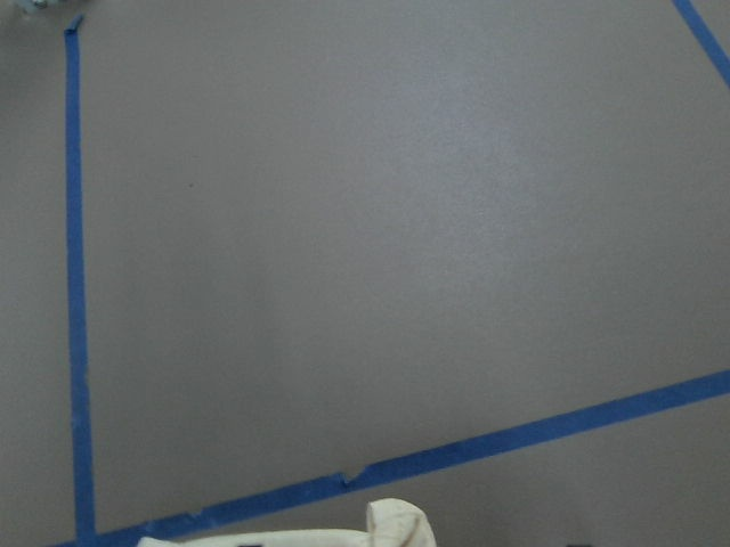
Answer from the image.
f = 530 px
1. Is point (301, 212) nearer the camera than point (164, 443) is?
No.
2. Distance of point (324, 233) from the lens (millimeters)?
299 mm.
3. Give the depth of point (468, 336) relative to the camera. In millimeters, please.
267 mm.
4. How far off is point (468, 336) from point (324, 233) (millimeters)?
98 mm.
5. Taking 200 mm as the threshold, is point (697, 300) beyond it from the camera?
Yes.
